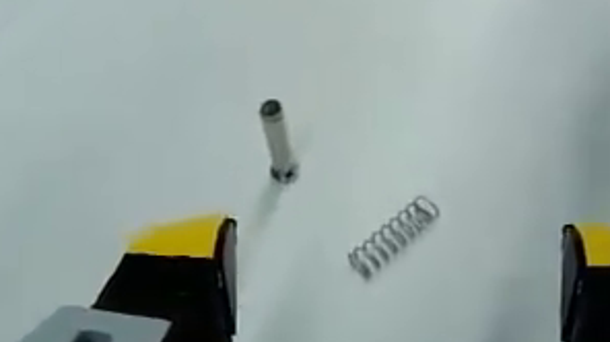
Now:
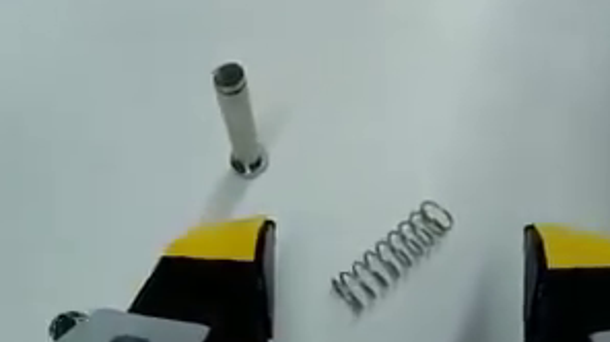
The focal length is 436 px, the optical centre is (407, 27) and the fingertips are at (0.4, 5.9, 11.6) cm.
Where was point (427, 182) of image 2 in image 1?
[430, 181]
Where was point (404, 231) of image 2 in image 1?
[402, 218]
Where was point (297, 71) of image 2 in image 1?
[319, 99]
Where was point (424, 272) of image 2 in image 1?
[418, 250]
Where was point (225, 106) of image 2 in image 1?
[268, 130]
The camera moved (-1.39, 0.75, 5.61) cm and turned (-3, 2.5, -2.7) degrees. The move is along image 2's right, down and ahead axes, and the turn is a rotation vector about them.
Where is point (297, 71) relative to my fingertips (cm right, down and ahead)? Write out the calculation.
Same point in image 1: (319, 99)
Lens distortion: small
With the camera's turn undone = (319, 99) rotated by (3, -2.5, 2.7) degrees = (297, 72)
Parallax in y = 72 − 71 = 1 px, too small to triangulate
Estimated depth ≈ 21.6 cm
Right of the camera ≈ -5.6 cm
Down from the camera ≈ 2.2 cm
Offset = (right, down, depth) − fingertips = (-5.6, 2.2, 21.6) − (0.4, 5.9, 11.6) = (-6.0, -3.7, 10.0) cm
Would the fingertips close on that exact spot? no
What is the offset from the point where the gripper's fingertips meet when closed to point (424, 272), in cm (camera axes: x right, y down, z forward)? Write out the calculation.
Same point in image 1: (418, 250)
Lens distortion: large, but it mostly cancels out here
With the camera's turn undone = (418, 250) rotated by (3, -2.5, 2.7) degrees = (389, 222)
Parallax in y = 222 − 272 = -50 px
Pixels from centre = 222 − 27 = 195 px
Depth = (focal length × move down − pixels from centre × move ahead) ÷ parallax = (436 × 0.75 − 195 × 5.61) ÷ (-50) = (327 − 1093.95) ÷ (-50) = -766.95 ÷ (-50) = 15.3 cm
Right of the camera ≈ 0.7 cm
Down from the camera ≈ 9.7 cm
Offset = (right, down, depth) − fingertips = (0.7, 9.7, 15.3) − (0.4, 5.9, 11.6) = (0.3, 3.8, 3.7) cm
Would the fingertips close on that exact spot? no
